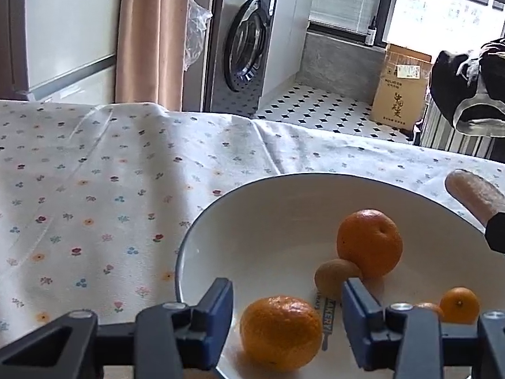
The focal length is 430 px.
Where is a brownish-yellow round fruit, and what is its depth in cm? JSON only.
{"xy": [459, 304], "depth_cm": 23.2}
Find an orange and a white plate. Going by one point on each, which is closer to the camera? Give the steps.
Orange: pixel (279, 328), depth ~ 18.8 cm
White plate: pixel (266, 234), depth ~ 26.8 cm
Compare the depths: 18.8 < 26.8
Closer to the camera: orange
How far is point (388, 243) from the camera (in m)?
0.254
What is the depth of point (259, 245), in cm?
26.2
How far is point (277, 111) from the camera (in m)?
2.357
